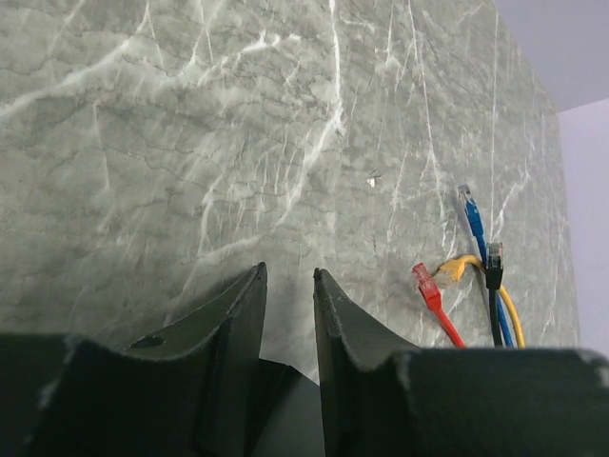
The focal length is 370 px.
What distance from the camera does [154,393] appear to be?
0.160 feet

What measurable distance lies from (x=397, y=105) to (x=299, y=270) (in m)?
0.148

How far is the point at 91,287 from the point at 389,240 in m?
0.166

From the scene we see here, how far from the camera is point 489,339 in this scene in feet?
1.072

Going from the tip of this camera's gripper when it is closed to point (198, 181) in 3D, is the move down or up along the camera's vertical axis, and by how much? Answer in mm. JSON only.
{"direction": "up", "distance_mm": 36}

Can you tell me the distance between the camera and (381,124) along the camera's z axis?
23.5 centimetres

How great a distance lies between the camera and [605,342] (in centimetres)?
60.6

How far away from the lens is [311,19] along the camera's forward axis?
0.197 m

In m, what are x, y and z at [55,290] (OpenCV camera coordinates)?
(-0.070, 0.017, 0.104)

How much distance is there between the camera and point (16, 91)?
0.335 feet

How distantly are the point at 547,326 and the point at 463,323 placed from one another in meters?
0.261

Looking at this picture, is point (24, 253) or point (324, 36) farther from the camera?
point (324, 36)

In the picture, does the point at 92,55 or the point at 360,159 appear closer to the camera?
the point at 92,55

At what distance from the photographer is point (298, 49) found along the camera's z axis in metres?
0.187

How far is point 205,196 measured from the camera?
5.54 inches

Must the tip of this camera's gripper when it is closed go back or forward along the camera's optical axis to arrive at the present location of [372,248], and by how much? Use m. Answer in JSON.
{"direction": "forward", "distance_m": 0.065}

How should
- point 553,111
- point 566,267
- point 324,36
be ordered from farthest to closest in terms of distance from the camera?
1. point 553,111
2. point 566,267
3. point 324,36

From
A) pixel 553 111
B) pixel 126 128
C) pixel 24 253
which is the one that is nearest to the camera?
pixel 24 253

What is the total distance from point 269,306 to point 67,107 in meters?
0.100

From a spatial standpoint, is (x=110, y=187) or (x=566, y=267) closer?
(x=110, y=187)

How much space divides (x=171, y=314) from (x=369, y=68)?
0.190 metres

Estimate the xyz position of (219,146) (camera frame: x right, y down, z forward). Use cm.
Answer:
(-3.3, -3.4, 14.8)

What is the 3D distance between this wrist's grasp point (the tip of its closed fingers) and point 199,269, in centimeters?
3.5

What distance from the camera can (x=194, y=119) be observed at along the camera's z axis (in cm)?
14.1

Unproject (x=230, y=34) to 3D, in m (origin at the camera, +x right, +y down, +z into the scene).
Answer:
(-0.031, -0.083, 0.157)

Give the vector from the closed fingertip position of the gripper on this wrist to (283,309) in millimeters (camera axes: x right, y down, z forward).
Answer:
(-3, 17, 12)

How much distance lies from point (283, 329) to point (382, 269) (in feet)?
0.271
